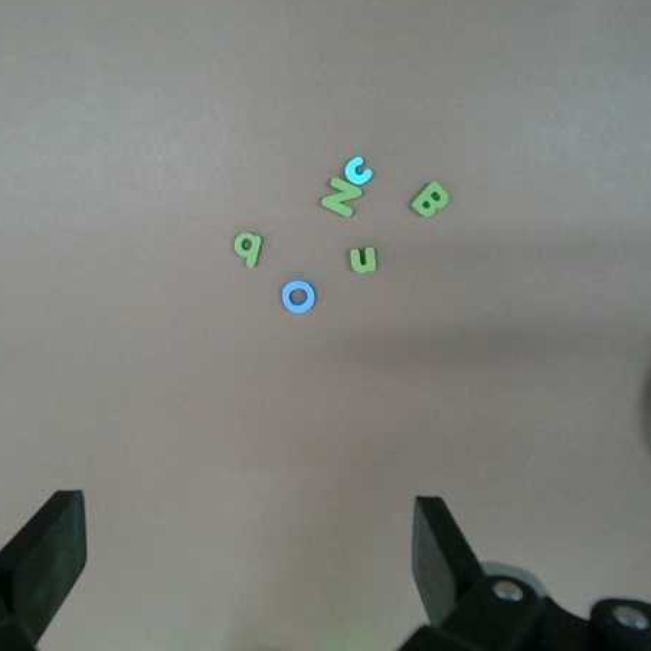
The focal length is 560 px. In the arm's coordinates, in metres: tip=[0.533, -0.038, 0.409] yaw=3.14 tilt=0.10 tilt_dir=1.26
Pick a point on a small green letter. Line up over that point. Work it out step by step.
Small green letter: at (432, 198)
Where the gripper would land: (287, 299)
Offset right in the picture: about 0.143 m
Offset up in the picture: about 0.098 m
Picture right, in the arm's axes = (cos(yaw), sin(yaw)) = (cos(3.14), sin(3.14)) = (-1.000, 0.002)
Picture up, in the arm's axes = (-sin(yaw), cos(yaw)) = (-0.002, -1.000)
Move = offset right * picture right + offset up * picture up = 0.143 * (-1.000, 0.002) + 0.098 * (-0.002, -1.000) = (-0.143, -0.098) m
Goal = tip + move = (0.533, -0.038) + (-0.143, -0.098) = (0.390, -0.136) m
Distance to move = sqrt((-0.143)^2 + (-0.098)^2) = 0.173 m
Lined up to begin with (within 0.02 m)? 0.173 >= 0.02, so no
